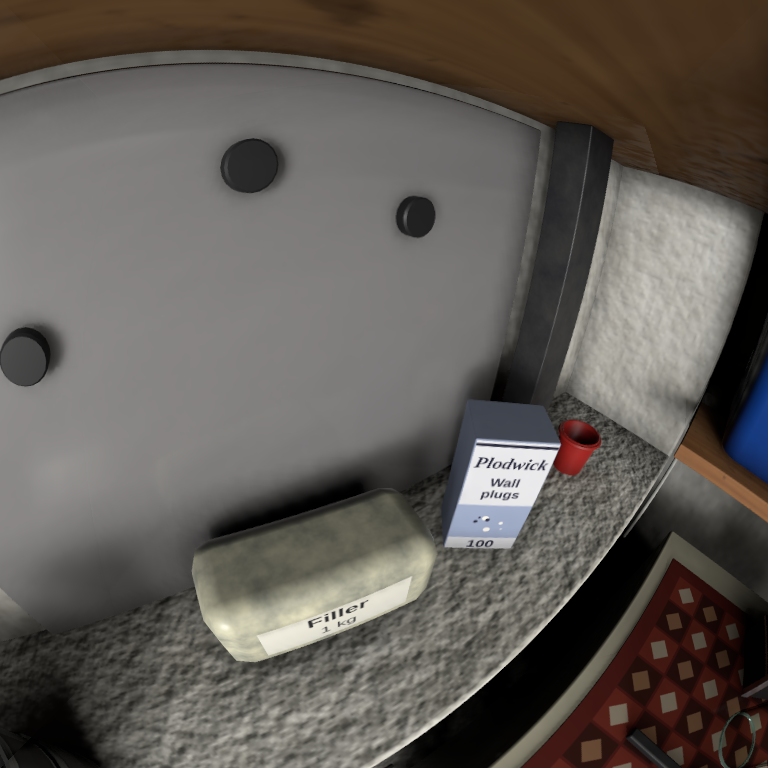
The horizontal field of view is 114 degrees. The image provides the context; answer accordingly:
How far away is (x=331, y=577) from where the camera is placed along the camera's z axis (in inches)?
9.97

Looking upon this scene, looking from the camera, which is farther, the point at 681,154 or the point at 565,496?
the point at 565,496

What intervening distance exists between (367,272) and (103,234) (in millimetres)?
182

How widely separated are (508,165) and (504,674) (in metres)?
1.46

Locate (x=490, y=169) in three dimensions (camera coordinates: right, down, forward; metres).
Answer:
(0.095, -0.191, 0.297)

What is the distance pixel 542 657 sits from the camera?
1081mm

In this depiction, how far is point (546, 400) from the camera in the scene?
0.45 m

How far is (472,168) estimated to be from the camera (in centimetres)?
28.5

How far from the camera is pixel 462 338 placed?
1.262 ft

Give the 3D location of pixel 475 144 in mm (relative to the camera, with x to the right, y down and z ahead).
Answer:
(77, -201, 274)

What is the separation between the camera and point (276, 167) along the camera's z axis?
0.19 metres

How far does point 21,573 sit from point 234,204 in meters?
0.33

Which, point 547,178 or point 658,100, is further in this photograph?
point 547,178

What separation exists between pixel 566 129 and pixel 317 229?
26.2cm

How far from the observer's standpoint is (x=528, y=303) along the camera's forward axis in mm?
386

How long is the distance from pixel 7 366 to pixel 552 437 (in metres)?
0.40

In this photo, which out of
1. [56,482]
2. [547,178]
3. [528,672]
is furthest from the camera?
[528,672]

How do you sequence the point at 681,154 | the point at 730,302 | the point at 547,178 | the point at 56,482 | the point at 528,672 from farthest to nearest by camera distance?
the point at 528,672, the point at 730,302, the point at 547,178, the point at 681,154, the point at 56,482

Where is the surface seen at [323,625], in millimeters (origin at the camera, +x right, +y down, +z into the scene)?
(-48, 191, 260)

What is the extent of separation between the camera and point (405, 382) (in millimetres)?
362

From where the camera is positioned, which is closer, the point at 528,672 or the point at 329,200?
the point at 329,200

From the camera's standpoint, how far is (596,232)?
1.123 feet

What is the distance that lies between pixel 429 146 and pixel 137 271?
220 mm
